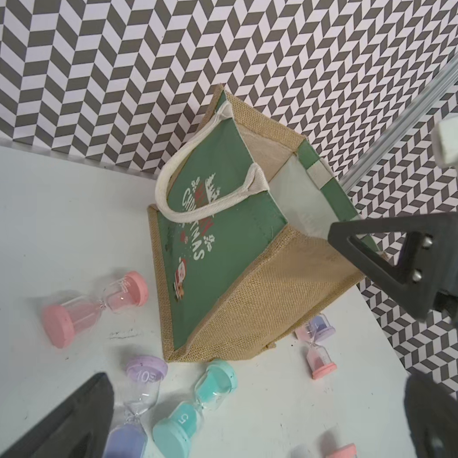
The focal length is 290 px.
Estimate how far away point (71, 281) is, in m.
0.356
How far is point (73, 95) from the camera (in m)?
0.434
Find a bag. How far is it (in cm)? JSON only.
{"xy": [250, 198], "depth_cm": 29.5}
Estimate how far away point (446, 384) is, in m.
0.645
